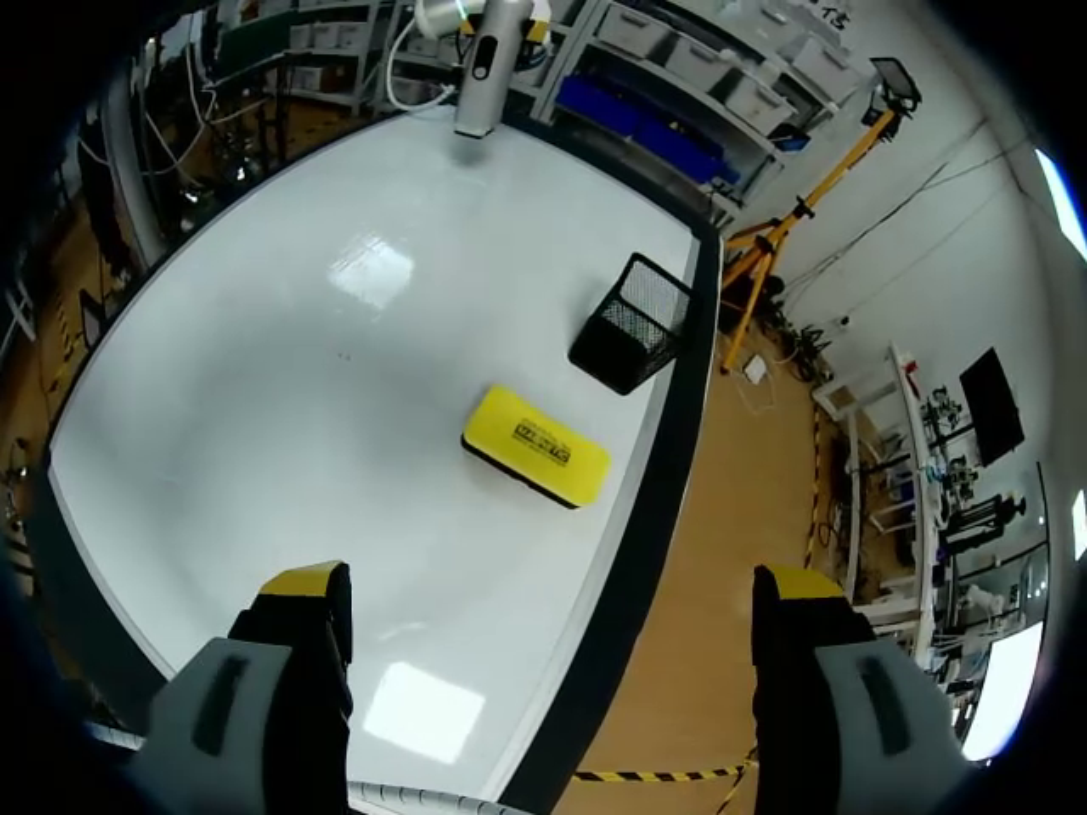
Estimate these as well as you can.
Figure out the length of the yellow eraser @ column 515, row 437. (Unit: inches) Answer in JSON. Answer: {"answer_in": 4.4}
